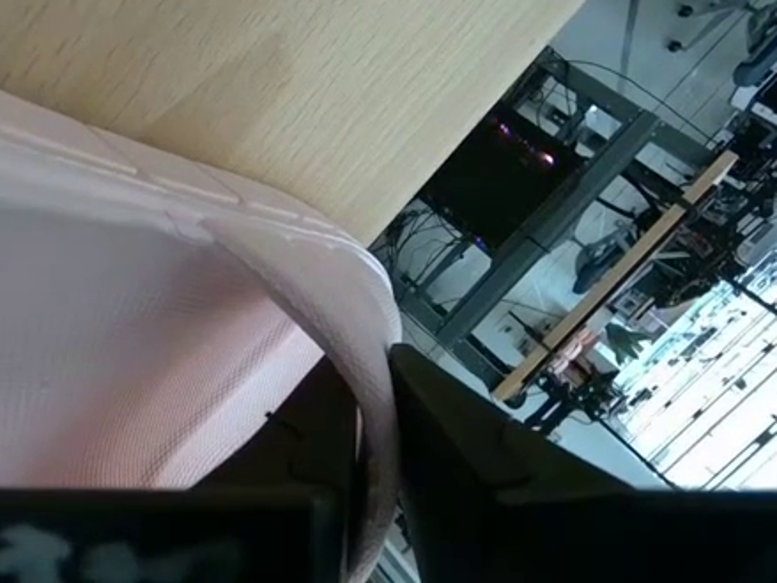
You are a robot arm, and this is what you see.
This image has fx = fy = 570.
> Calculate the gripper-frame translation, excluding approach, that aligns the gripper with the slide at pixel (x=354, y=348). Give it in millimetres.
left 4, up 13
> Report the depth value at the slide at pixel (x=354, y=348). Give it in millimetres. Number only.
90
